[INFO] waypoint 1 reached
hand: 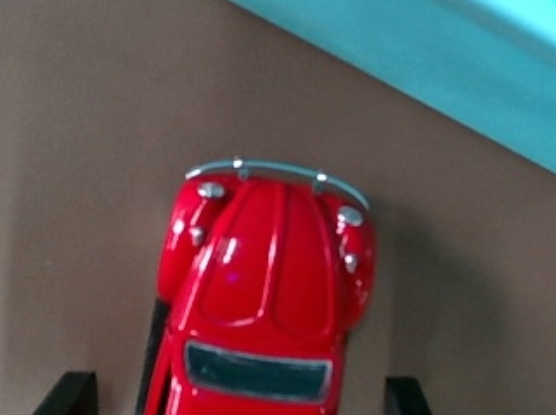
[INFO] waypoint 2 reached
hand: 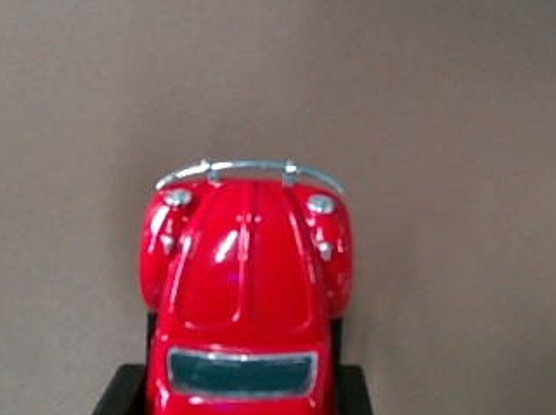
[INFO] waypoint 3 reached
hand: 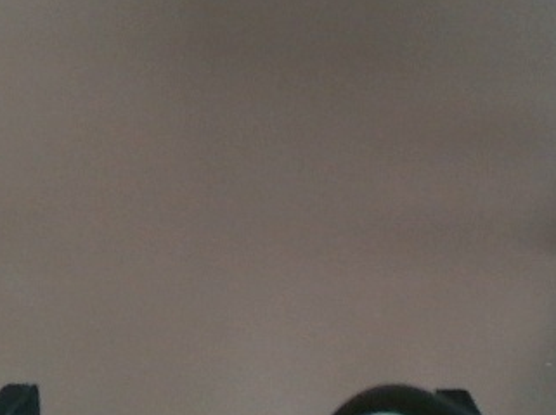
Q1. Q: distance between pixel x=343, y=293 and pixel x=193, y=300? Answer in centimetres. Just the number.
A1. 12.5

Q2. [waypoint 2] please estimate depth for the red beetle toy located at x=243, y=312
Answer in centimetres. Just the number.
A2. 12.7

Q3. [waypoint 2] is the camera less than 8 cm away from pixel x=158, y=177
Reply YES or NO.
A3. NO

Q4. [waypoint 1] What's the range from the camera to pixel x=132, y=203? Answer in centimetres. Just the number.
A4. 16.1

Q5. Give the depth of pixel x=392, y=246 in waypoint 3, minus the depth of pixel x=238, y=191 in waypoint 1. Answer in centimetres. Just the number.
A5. 41.5

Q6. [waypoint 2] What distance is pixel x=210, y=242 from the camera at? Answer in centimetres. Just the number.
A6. 13.0

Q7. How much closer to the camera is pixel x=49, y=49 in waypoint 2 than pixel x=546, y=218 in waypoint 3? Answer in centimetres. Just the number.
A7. 35.4

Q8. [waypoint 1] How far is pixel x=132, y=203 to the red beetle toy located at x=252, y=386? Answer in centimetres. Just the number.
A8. 6.4

